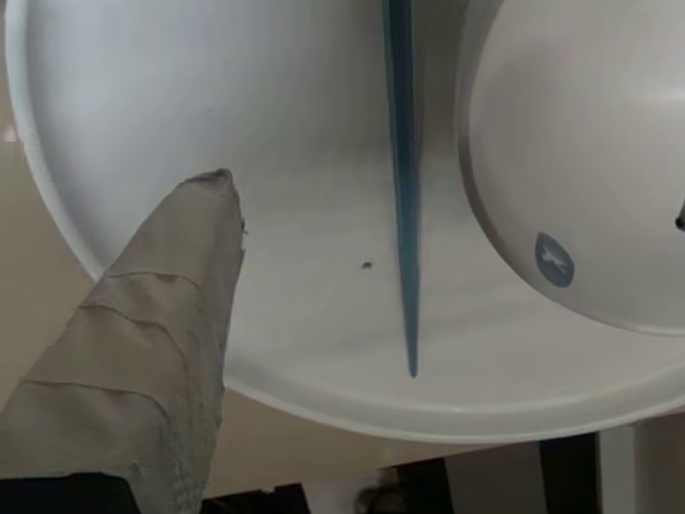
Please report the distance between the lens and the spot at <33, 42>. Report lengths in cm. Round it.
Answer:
20
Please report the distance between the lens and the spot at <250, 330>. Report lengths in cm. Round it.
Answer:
27
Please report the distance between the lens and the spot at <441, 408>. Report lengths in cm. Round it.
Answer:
29
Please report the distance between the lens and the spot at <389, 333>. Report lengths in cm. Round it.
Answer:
27
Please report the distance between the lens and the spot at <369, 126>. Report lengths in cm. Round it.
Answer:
22
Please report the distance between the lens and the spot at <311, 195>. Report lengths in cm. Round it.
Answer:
24
